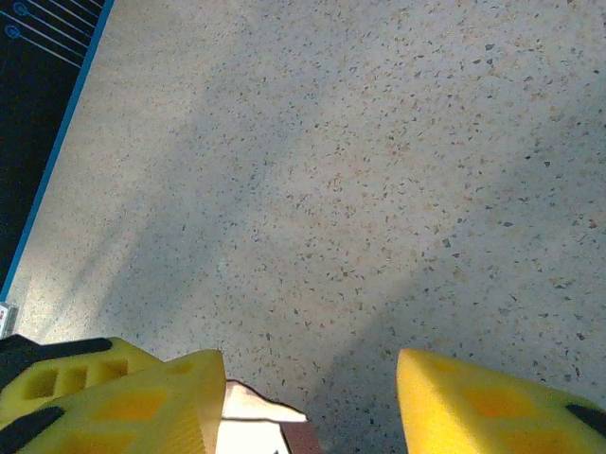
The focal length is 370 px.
The camera is separated from point column 129, row 115 by 44.4 centimetres.
Taking depth into account, point column 301, row 379 and point column 550, row 372 are 12.4 centimetres apart.
Relative to the camera, point column 550, row 372 sits at a depth of 14.6 centimetres.
Point column 260, row 206 is farther from the camera than point column 515, row 264 by 10.6 centimetres.
Comparing how far point column 301, row 379 and point column 111, row 162 are from the camera, the farther is point column 111, row 162.
The depth of point column 579, row 202 is 15.2 centimetres.
Point column 579, row 202 and point column 260, row 206 are 18.6 centimetres apart.
